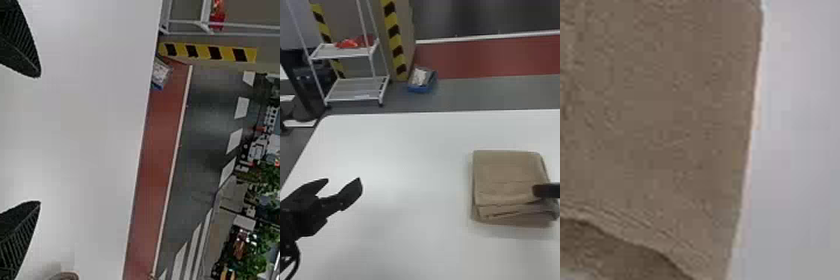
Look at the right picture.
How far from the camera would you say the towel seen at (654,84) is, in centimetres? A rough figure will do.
~28 cm
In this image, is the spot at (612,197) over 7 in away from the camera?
Yes
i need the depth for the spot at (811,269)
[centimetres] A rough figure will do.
~35 cm
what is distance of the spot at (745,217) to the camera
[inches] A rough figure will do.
~13 in
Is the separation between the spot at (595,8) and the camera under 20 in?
Yes
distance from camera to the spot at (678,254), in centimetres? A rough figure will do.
~26 cm
